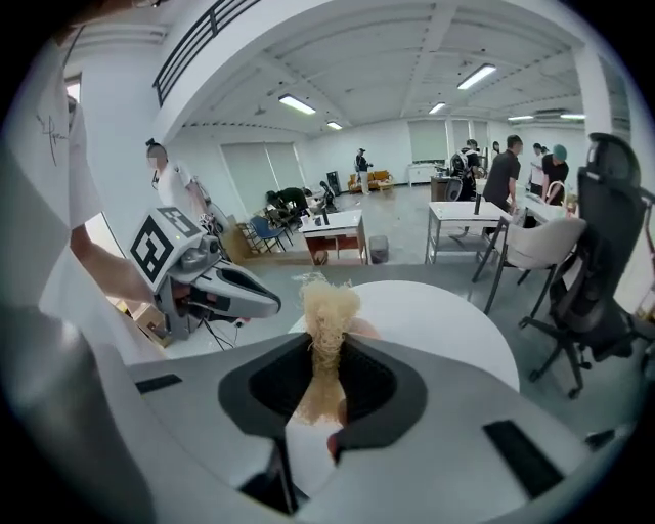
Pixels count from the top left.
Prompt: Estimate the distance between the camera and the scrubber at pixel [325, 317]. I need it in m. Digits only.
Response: 0.09

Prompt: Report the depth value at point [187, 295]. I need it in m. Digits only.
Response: 0.13

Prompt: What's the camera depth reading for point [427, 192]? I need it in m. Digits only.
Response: 4.23

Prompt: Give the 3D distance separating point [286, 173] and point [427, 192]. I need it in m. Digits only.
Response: 4.71

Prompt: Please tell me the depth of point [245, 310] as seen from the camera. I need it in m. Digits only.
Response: 0.16

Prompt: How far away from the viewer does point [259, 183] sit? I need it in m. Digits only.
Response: 3.67

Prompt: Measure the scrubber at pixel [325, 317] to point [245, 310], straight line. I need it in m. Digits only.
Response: 0.12

